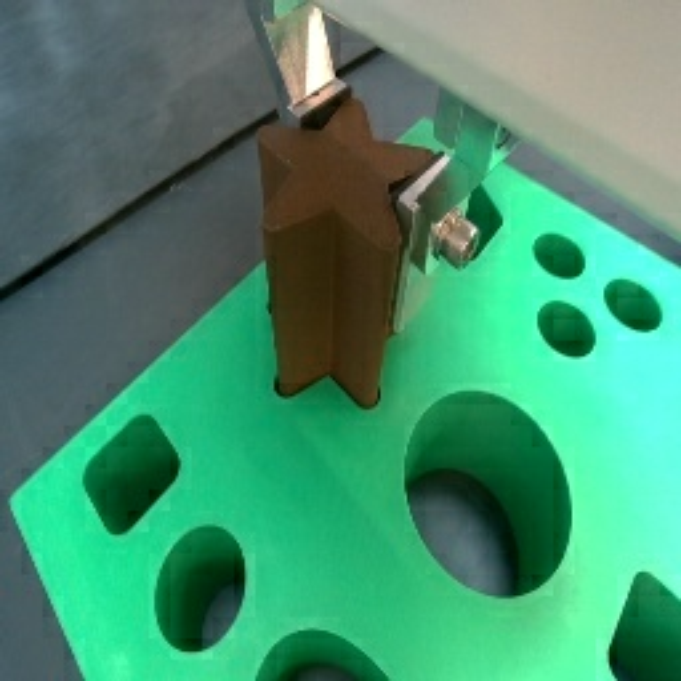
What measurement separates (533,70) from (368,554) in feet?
0.33

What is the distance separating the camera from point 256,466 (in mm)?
135

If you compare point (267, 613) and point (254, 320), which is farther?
point (254, 320)

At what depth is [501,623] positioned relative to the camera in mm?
113

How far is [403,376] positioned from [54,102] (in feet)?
0.81

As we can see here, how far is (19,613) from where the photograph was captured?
0.16m

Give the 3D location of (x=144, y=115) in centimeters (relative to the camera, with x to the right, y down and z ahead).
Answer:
(-12.5, -11.4, 27.6)

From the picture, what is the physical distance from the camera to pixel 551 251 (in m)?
0.19

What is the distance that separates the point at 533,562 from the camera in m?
0.15

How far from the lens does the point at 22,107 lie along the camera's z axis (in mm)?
241

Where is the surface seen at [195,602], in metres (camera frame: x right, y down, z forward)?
(-0.049, 0.069, 0.148)

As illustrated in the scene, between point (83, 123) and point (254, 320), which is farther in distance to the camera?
point (83, 123)

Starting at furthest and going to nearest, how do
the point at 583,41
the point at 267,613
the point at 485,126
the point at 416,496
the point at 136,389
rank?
the point at 416,496
the point at 136,389
the point at 267,613
the point at 485,126
the point at 583,41

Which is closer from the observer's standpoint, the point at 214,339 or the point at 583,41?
the point at 583,41

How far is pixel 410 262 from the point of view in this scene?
119 millimetres

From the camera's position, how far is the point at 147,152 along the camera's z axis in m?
0.28

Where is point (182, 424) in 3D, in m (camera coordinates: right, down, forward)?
(-0.051, 0.021, 0.142)

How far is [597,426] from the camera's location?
140 mm

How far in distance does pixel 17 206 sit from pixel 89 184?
0.04 meters

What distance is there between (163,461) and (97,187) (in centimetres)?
16.9

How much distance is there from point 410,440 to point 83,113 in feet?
0.83

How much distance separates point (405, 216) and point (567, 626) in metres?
0.09

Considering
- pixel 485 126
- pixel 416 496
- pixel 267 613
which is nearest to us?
pixel 485 126
